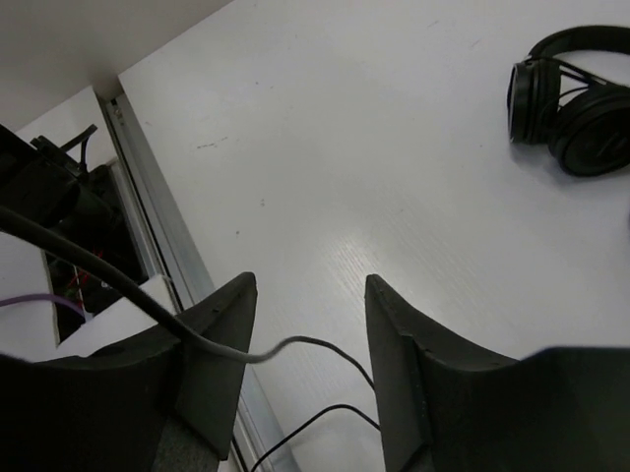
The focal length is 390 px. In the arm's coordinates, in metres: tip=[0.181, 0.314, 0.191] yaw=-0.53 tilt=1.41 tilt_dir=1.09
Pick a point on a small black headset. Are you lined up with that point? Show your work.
Small black headset: pixel (585, 133)
Where the gripper would land if lowered vertically: (383, 371)
Gap right in the picture ≈ 0.169 m
Gap up in the picture ≈ 0.148 m
Picture right, in the arm's axes = (cos(yaw), sin(yaw)) = (cos(-0.53), sin(-0.53)) = (0.863, -0.506)
Picture up, in the arm's axes = (-sin(yaw), cos(yaw)) = (0.506, 0.863)
Move = gap right · picture right + gap up · picture up = 0.169 · (0.863, -0.506) + 0.148 · (0.506, 0.863) = (0.221, 0.042) m
New position = tip + move = (0.181, 0.314) + (0.221, 0.042) = (0.402, 0.356) m
Length of the move = √(0.221² + 0.042²) = 0.225 m
Lined up (within 0.02 m)? 0.225 ≥ 0.02, so no
